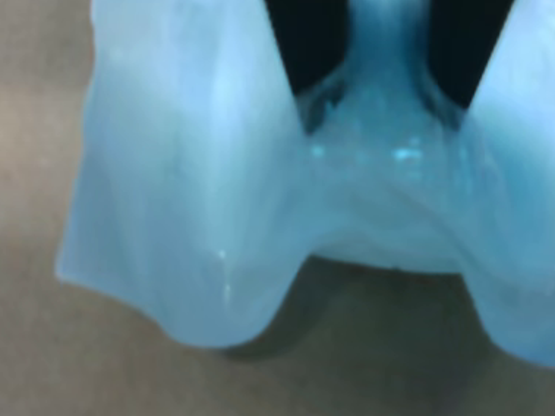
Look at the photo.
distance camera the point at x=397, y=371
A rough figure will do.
Roughly 5in.
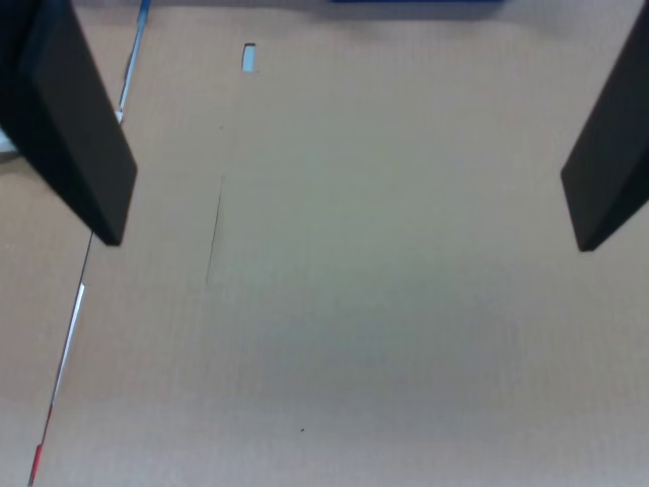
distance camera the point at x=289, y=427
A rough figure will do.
Roughly 13in.
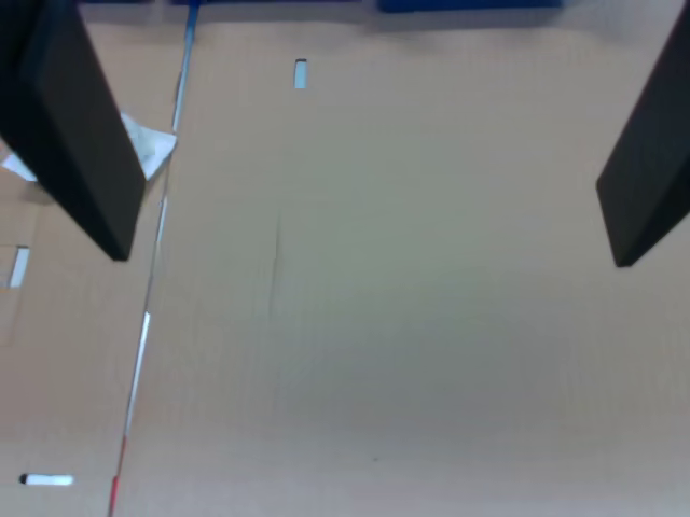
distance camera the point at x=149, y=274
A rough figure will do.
Roughly 16in.
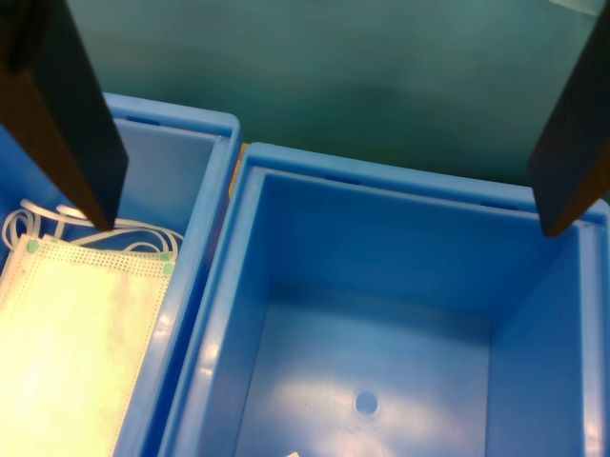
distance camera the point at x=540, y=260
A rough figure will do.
Roughly 11in.
